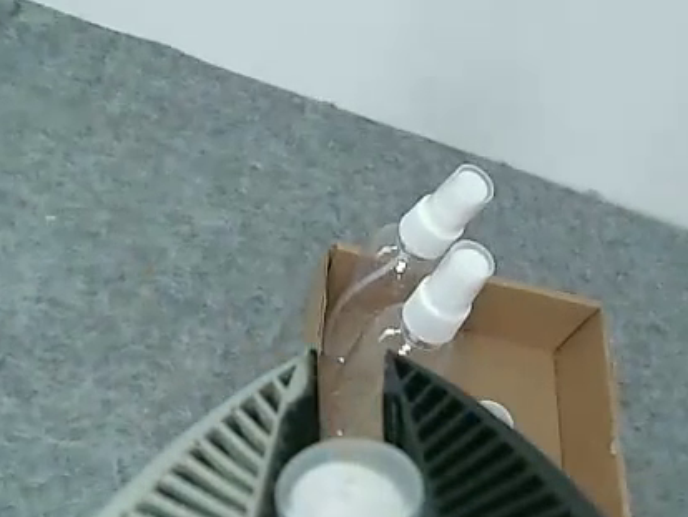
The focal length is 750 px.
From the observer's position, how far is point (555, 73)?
0.465 metres

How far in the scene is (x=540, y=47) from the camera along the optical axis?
451mm

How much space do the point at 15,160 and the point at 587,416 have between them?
0.321 metres

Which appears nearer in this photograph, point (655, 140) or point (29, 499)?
point (29, 499)

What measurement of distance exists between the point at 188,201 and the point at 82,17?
150 mm

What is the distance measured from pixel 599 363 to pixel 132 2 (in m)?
0.346

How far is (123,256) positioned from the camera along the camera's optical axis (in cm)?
39.0

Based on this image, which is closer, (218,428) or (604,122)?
(218,428)

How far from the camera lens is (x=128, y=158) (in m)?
0.421

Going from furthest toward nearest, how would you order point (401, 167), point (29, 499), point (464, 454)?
point (401, 167), point (29, 499), point (464, 454)

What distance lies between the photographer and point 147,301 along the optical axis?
384 millimetres

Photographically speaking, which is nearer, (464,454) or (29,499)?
(464,454)

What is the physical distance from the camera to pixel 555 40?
0.446 metres

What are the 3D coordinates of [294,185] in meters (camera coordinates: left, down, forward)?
(0.029, -0.043, 0.456)

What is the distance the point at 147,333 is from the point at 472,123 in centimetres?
25.8

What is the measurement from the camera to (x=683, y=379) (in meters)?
0.438

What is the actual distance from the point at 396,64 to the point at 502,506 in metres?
0.420

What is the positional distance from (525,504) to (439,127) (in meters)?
0.446

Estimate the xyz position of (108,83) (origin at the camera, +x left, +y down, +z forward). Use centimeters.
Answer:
(13.2, -9.8, 44.3)

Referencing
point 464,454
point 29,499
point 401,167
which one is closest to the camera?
point 464,454

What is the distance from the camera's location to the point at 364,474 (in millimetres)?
101

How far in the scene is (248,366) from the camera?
1.265 feet

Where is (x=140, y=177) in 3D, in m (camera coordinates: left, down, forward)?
(0.108, -0.043, 0.418)
